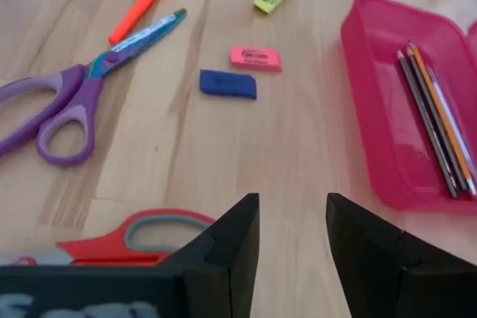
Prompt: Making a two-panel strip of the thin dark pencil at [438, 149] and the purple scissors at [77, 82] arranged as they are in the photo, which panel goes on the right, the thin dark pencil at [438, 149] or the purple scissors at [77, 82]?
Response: the thin dark pencil

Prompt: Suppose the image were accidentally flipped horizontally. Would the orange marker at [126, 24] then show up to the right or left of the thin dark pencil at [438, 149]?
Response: right

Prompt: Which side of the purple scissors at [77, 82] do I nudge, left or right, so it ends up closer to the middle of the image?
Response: left

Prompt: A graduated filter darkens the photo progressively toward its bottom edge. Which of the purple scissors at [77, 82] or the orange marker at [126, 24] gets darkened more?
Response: the purple scissors

